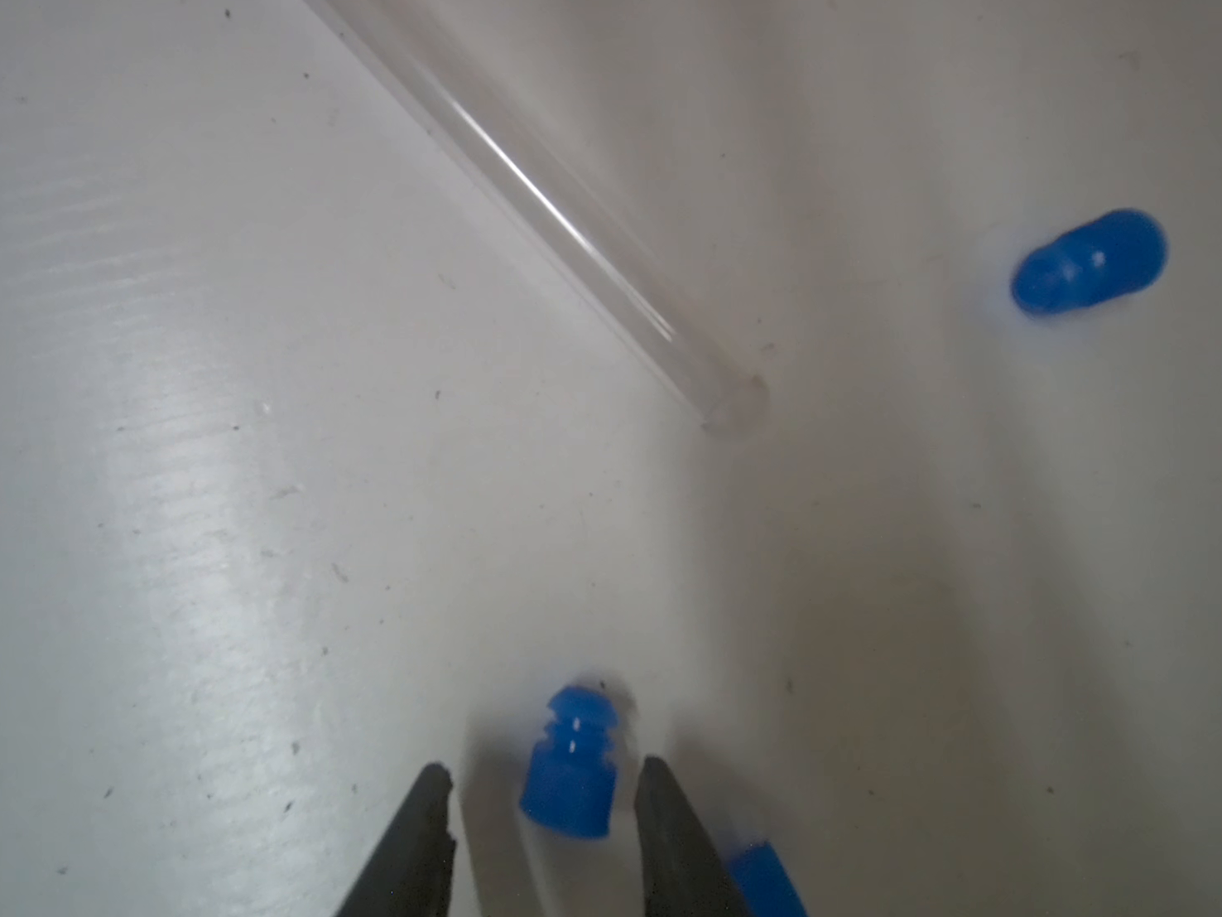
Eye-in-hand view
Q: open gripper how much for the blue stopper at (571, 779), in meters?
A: 0.015 m
